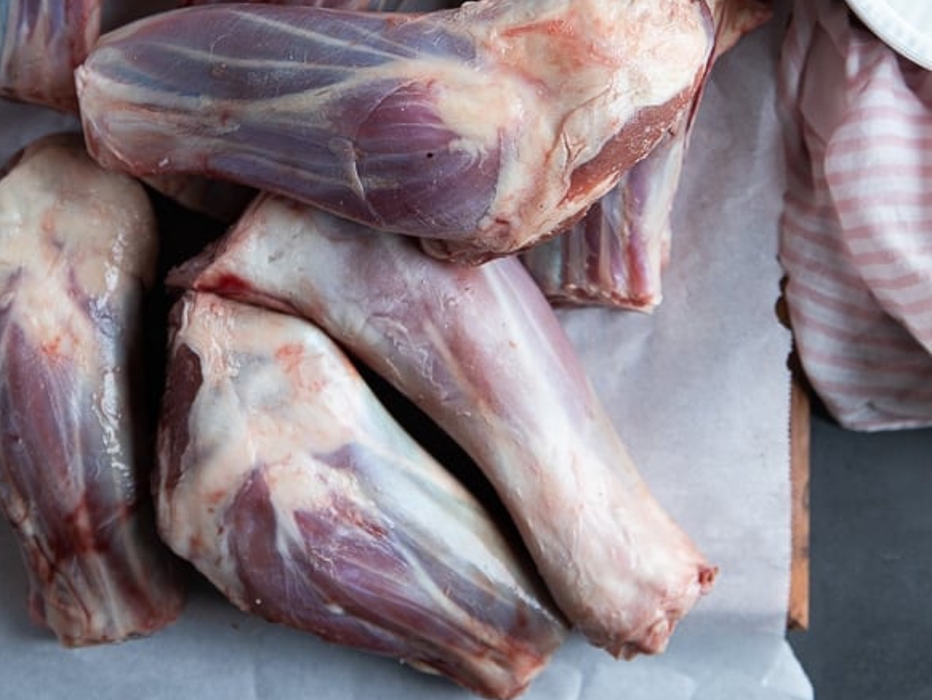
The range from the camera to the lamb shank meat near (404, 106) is 64.3 cm.
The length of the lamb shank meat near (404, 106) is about 17.1 cm.
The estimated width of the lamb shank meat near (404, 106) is 6.1 cm.
